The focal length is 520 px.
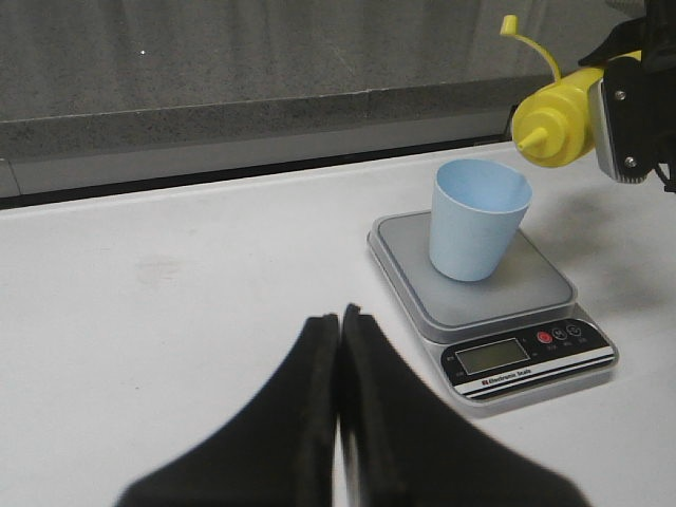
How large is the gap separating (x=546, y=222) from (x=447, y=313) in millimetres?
233

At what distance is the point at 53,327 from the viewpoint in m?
0.421

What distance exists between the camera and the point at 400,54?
684 mm

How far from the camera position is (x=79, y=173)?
0.547 meters

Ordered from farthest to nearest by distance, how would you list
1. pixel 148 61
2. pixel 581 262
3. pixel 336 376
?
pixel 148 61 → pixel 581 262 → pixel 336 376

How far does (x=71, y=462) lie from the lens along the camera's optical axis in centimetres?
33.6

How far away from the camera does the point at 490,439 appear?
0.227ft

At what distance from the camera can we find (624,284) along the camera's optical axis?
503mm

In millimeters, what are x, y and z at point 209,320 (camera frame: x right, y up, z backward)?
(-108, -76, -435)

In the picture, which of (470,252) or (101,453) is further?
(470,252)

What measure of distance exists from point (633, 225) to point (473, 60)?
282 mm

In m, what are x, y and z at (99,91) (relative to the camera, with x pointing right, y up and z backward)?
(-0.247, 0.144, -0.540)

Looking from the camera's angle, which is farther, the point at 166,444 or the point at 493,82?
the point at 493,82

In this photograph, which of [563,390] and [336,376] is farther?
[563,390]

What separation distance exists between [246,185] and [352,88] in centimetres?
16.4

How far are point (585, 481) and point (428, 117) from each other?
43.2 centimetres

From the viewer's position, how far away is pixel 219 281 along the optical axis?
0.473 meters

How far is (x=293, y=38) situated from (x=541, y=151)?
1.388ft

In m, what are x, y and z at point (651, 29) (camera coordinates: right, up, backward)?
(0.204, 0.132, -0.341)

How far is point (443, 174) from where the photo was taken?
0.420 m

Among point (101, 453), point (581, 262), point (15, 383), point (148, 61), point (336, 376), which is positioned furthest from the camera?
point (148, 61)

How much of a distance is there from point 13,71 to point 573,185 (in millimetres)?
656

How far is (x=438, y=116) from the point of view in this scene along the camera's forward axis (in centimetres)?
65.0
